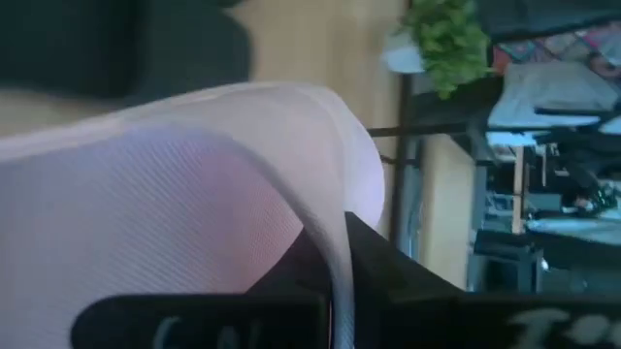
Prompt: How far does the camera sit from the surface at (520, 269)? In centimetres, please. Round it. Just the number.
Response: 297

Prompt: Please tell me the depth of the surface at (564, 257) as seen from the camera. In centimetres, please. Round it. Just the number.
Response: 279

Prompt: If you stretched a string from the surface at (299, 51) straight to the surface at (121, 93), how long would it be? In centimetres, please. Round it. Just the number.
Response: 22

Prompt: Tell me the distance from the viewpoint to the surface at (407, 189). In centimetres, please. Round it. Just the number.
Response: 61

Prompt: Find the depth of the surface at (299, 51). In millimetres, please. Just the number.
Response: 381

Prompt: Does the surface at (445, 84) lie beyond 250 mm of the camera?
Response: yes

